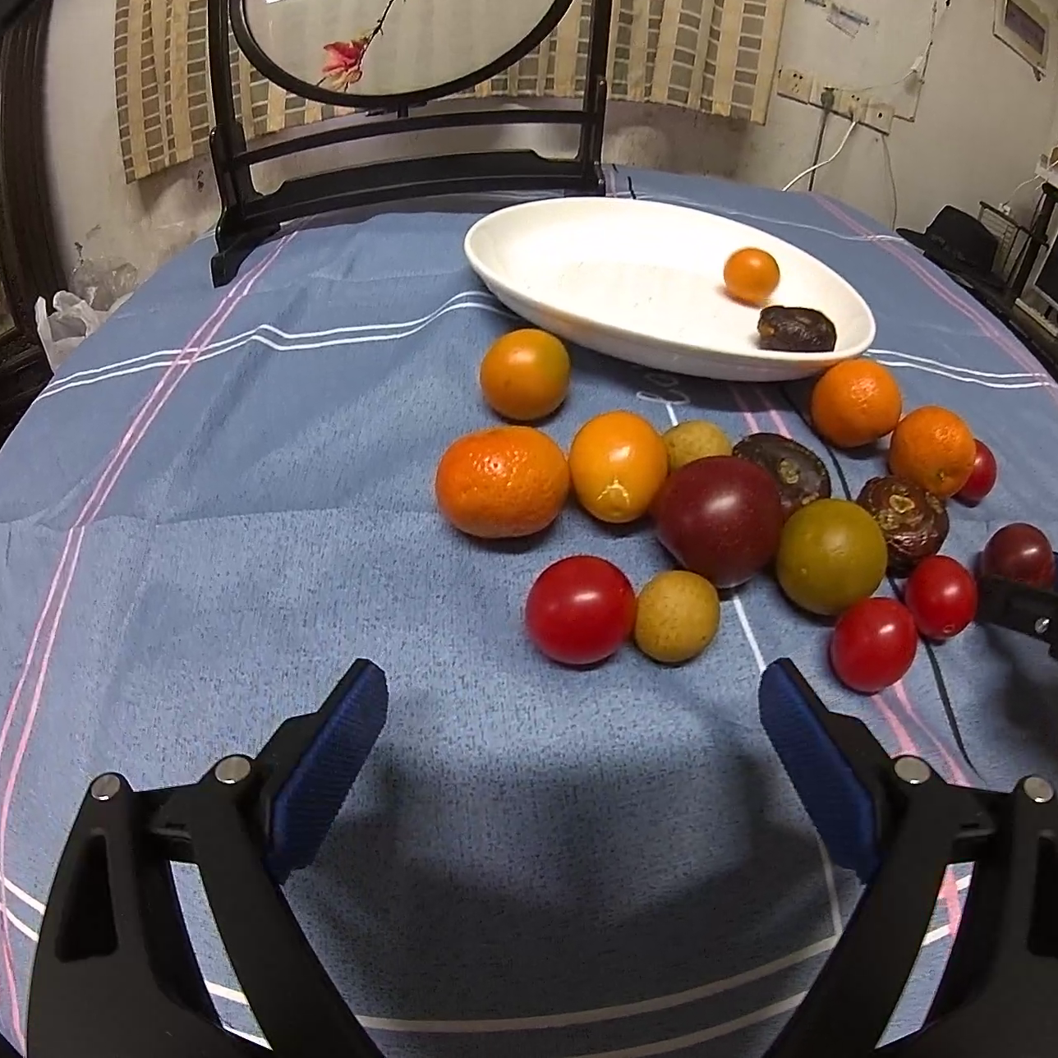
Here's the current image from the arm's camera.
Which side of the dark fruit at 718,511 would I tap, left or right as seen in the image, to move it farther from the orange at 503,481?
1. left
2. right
1

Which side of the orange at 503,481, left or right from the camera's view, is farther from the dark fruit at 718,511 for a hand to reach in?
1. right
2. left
2

